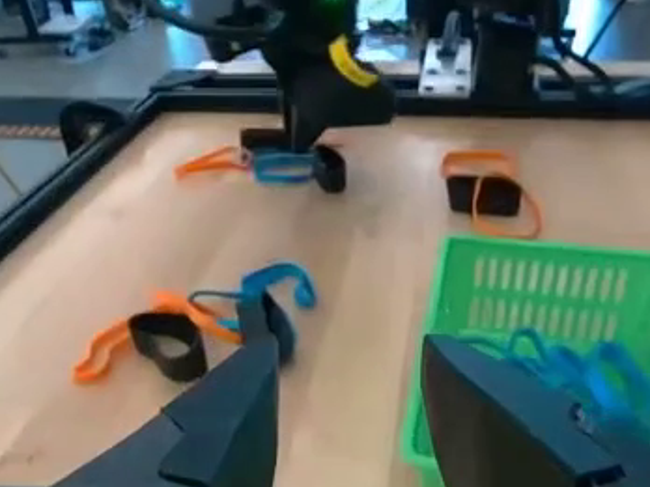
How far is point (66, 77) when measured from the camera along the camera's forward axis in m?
3.461

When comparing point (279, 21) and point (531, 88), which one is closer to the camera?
point (279, 21)

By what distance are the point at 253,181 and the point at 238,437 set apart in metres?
0.461

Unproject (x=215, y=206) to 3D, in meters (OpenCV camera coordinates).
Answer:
(-0.089, -0.030, 0.489)

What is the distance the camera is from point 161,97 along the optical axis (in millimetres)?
667

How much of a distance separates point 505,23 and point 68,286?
448 millimetres

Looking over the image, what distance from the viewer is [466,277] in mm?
331

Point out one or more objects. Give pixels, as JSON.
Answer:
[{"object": "green basket", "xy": [553, 329]}]

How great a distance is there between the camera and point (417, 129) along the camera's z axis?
1.946ft

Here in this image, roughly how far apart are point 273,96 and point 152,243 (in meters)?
0.268

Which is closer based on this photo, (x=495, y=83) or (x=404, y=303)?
(x=404, y=303)

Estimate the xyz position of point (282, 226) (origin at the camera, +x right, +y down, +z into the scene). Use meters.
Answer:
(-0.032, -0.012, 0.455)

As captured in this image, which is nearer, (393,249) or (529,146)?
(393,249)

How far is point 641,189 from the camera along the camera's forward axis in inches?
18.77

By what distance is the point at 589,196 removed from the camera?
18.51 inches

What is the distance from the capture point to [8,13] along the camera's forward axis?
4638 mm

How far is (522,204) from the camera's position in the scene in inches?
18.36

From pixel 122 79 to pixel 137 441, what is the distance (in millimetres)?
3592
